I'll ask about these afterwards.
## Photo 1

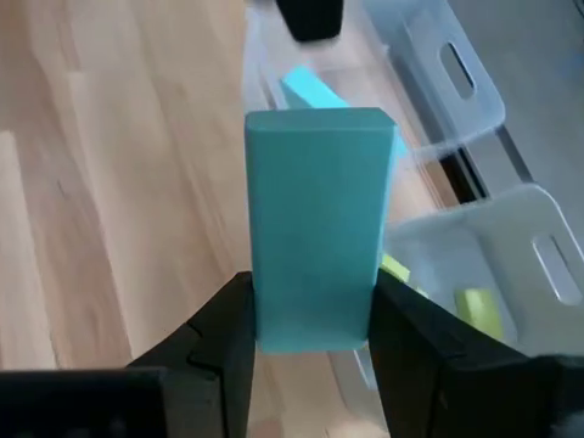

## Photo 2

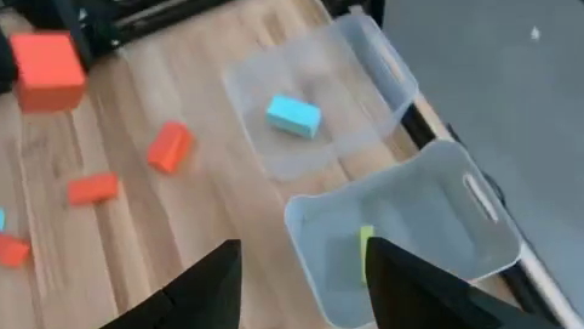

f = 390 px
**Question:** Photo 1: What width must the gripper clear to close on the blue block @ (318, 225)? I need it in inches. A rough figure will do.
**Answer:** 1 inch or so.

